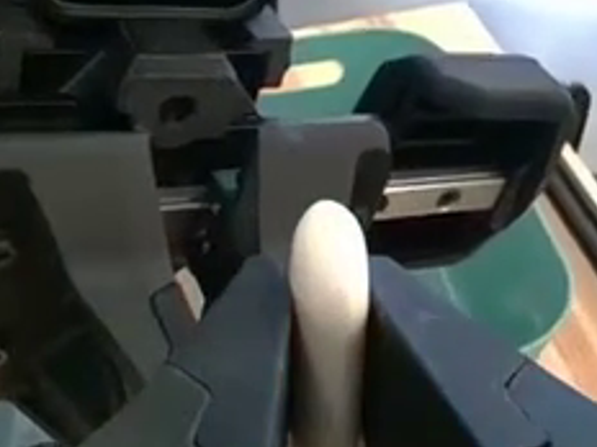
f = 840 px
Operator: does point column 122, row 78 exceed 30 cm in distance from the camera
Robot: no
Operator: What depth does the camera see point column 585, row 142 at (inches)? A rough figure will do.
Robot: 76 in
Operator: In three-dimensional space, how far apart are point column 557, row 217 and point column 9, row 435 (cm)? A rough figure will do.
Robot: 40 cm
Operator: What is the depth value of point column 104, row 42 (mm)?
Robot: 149 mm
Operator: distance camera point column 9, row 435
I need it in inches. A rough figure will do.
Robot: 20 in
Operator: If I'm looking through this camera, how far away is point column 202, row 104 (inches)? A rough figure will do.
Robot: 6 in
